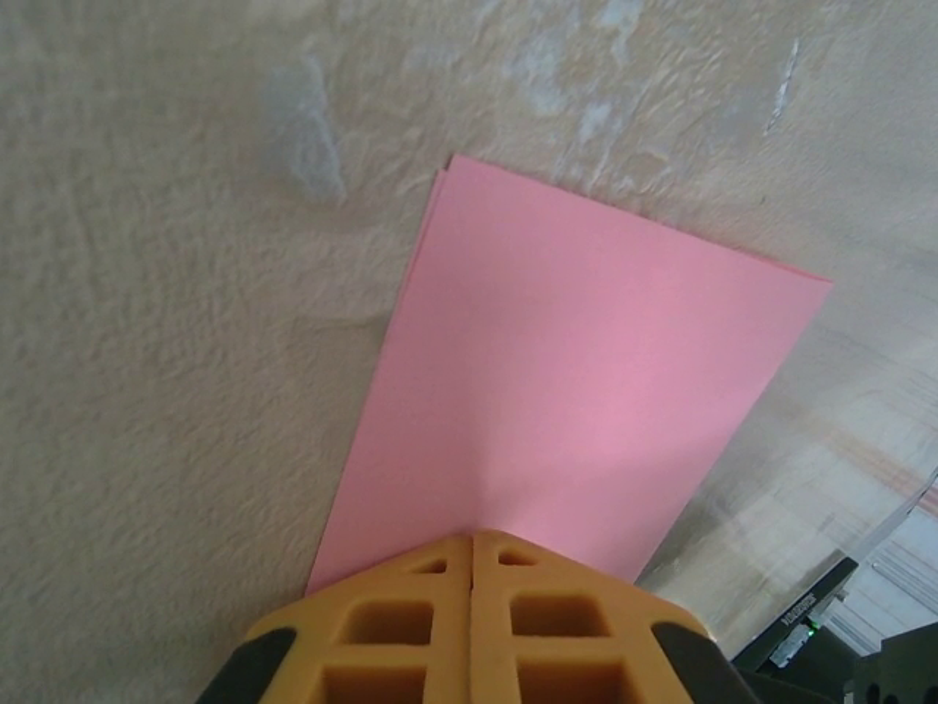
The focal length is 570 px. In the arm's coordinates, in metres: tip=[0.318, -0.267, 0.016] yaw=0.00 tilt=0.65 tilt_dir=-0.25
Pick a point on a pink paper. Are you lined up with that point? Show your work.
Pink paper: at (581, 351)
Spot straight below the gripper: (465, 553)
Error right in the picture: about 0.019 m
Error up in the picture: about 0.035 m
Picture right, in the arm's axes = (cos(yaw), sin(yaw)) = (cos(0.00), sin(0.00)) = (1.000, 0.000)
Picture up, in the arm's axes = (-sin(yaw), cos(yaw)) = (0.000, 1.000)
Move = error right * picture right + error up * picture up = 0.019 * (1.000, 0.000) + 0.035 * (0.000, 1.000) = (0.019, 0.035) m
Goal = tip + move = (0.318, -0.267) + (0.019, 0.035) = (0.337, -0.232) m
Distance to move = sqrt(0.019^2 + 0.035^2) = 0.040 m
Lined up (within 0.02 m)? 0.040 >= 0.02, so no
